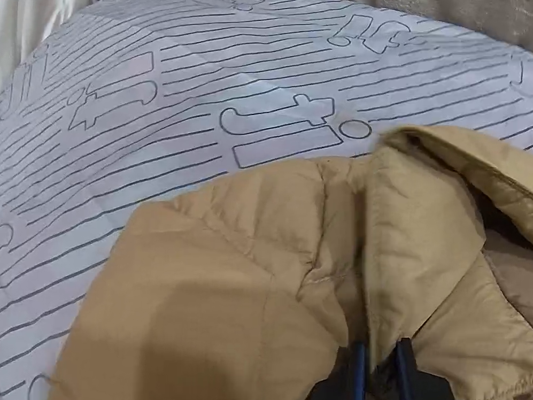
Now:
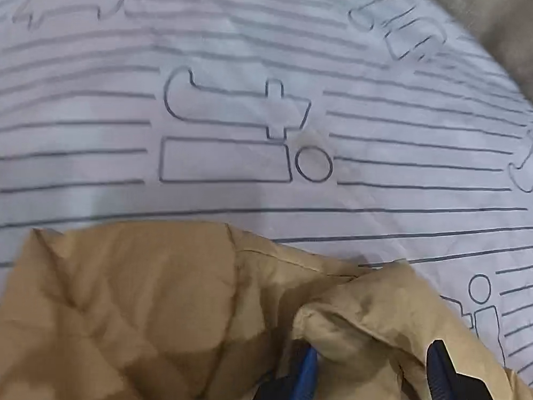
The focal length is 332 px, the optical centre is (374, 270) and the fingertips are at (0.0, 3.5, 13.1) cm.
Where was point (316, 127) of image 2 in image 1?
[344, 110]
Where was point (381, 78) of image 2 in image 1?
[376, 68]
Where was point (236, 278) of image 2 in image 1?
[321, 178]
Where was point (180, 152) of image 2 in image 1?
[248, 150]
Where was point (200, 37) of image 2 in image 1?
[229, 90]
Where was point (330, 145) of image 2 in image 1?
[361, 116]
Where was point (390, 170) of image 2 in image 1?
[417, 117]
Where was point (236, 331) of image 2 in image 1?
[332, 207]
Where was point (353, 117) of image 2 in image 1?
[369, 96]
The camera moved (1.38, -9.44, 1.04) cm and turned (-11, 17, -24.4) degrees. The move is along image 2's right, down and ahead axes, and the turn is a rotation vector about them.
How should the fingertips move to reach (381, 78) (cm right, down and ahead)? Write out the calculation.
Match in image 1: (376, 68)
Lens distortion: too large to triangulate
Estimated depth ≈ 23.5 cm
Right of the camera ≈ 0.6 cm
Down from the camera ≈ -15.4 cm
Offset = (right, down, depth) - fingertips = (0.6, -15.4, 23.5) - (0.0, 3.5, 13.1) = (0.6, -18.9, 10.4) cm
Would the fingertips close on that exact spot? no
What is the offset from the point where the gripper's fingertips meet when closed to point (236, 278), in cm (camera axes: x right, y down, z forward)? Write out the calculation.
Match in image 1: (321, 178)
Lens distortion: small
With the camera's turn undone = (321, 178) rotated by (11, -17, 24.4) degrees = (273, 56)
Parallax in y = 56 - 278 = -222 px
Pixels from centre = 56 - 270 = -214 px
Depth = (focal length * move down - pixels from centre * move ahead) / parallax = (332 * (-9.44) - (-214) * 1.04) / (-222) = (-3134.08 - (-222.56)) / (-222) = -2911.52 / (-222) = 13.1 cm
Right of the camera ≈ -5.8 cm
Down from the camera ≈ 0.4 cm
Offset = (right, down, depth) - fingertips = (-5.8, 0.4, 13.1) - (0.0, 3.5, 13.1) = (-5.8, -3.1, 0.0) cm
Would the fingertips close on that exact spot? no
